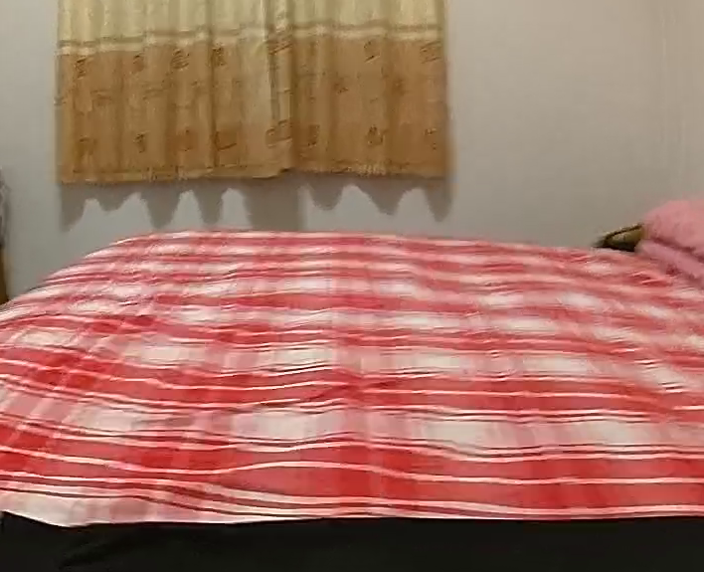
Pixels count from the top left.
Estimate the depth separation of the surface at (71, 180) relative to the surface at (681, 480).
1.81 metres

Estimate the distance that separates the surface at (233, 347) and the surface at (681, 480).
0.50 metres

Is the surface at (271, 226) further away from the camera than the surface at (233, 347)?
yes

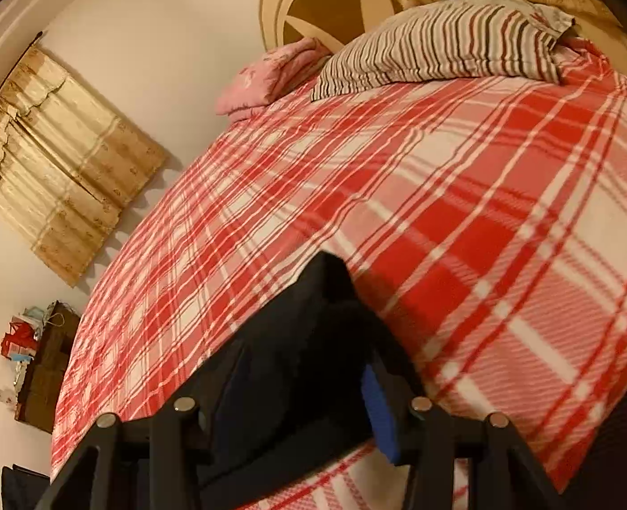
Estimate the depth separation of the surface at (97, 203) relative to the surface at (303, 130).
1.16 metres

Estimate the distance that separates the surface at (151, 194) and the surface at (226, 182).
1.72 metres

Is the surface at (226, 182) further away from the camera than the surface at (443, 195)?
yes

